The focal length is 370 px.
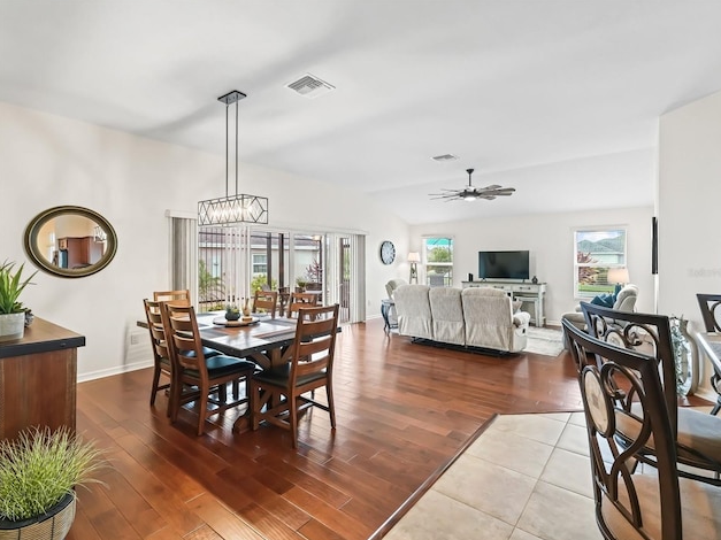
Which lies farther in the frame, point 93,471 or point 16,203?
point 16,203

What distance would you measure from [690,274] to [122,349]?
633 cm

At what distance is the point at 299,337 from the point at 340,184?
5.15 m

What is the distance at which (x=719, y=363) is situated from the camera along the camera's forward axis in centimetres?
144

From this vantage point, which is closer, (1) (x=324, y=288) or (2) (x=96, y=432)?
(2) (x=96, y=432)

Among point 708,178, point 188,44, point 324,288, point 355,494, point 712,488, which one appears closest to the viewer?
point 712,488

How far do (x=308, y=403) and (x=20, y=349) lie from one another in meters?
2.02

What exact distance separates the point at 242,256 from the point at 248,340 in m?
3.14

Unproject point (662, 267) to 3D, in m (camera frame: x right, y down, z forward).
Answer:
(3.22, -0.03, 3.91)

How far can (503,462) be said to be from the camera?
2473 mm

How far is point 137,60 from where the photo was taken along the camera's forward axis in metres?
2.82

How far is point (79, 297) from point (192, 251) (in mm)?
1395

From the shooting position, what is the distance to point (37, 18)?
7.78 feet

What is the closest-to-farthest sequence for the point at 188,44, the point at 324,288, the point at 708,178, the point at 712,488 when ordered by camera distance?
the point at 712,488 → the point at 188,44 → the point at 708,178 → the point at 324,288

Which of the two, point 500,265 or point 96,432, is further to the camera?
point 500,265

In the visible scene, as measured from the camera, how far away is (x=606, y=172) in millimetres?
6091

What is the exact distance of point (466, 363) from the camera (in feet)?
16.0

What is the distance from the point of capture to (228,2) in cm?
221

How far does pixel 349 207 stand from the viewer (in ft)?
25.3

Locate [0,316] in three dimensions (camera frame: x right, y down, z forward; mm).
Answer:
(-1755, 227, 1814)

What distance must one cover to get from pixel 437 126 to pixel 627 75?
5.91 ft

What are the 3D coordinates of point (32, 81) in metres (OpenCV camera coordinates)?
(-2.80, -1.61, 3.18)

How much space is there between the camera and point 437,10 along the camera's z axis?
7.54ft
